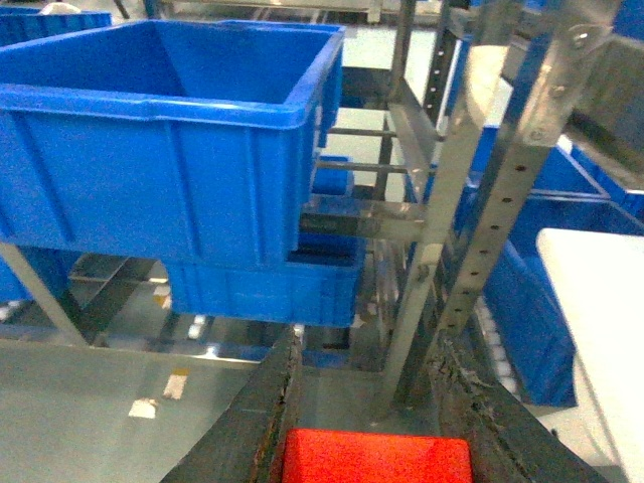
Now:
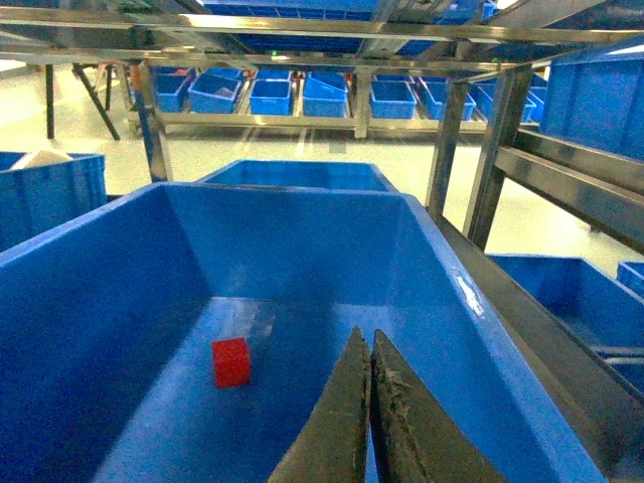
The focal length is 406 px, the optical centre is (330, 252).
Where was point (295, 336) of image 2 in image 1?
hidden
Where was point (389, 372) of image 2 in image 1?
on the gripper
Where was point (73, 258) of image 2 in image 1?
[84, 55]
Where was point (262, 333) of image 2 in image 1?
hidden
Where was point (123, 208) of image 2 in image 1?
[120, 30]
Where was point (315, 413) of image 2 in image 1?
on the gripper
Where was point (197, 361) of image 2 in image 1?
hidden
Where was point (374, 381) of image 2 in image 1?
on the gripper
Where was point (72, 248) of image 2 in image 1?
[82, 47]
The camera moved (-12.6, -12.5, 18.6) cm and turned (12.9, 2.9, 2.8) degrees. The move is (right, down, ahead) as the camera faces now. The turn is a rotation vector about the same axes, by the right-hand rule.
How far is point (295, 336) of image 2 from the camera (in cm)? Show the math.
Match in image 1: hidden, so can't triangulate
Estimated depth: about 51.8 cm
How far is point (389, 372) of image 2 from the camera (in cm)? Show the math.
Match in image 1: it moves with the camera, so can't triangulate
Estimated depth: about 8.1 cm
